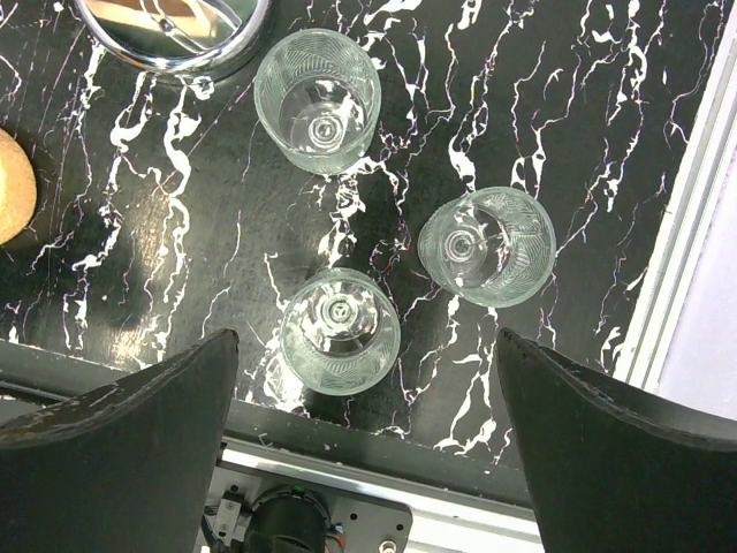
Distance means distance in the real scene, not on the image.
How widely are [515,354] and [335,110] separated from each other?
25.0 centimetres

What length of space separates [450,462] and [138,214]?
0.327 meters

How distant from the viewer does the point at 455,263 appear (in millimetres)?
344

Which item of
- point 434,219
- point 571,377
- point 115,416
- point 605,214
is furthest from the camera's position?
point 605,214

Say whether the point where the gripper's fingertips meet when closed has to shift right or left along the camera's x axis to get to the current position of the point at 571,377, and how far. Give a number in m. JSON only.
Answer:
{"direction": "right", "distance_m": 0.045}

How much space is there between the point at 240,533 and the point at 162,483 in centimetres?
32.2

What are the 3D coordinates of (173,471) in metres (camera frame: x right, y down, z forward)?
(-0.044, 0.042, 0.100)

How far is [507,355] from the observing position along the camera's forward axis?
137 mm

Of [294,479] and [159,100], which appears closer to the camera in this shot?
[159,100]

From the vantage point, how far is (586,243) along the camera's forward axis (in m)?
0.372

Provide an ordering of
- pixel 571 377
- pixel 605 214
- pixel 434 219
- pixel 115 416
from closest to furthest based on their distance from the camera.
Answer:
pixel 115 416
pixel 571 377
pixel 434 219
pixel 605 214

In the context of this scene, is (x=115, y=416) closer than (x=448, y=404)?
Yes

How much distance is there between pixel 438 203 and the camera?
0.362 meters

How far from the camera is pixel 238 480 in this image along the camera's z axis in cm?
36.5

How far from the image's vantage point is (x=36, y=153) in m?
0.340

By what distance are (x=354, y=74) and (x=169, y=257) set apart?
0.202 meters

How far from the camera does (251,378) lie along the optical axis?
1.200 ft

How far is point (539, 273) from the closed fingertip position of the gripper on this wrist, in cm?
15.1

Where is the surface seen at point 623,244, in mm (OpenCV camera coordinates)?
(209, -31, 374)

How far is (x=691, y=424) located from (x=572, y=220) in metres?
0.330

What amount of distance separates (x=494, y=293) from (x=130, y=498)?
0.765 ft

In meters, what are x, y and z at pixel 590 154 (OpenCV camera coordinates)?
(0.177, -0.103, 0.366)

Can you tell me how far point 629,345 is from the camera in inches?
15.09

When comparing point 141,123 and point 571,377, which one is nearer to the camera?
point 571,377

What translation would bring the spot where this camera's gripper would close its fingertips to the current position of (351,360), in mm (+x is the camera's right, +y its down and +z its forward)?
(-13, 33, 154)

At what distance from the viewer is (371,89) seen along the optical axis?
250mm

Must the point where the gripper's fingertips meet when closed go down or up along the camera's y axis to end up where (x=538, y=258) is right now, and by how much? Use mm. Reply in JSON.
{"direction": "up", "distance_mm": 33}
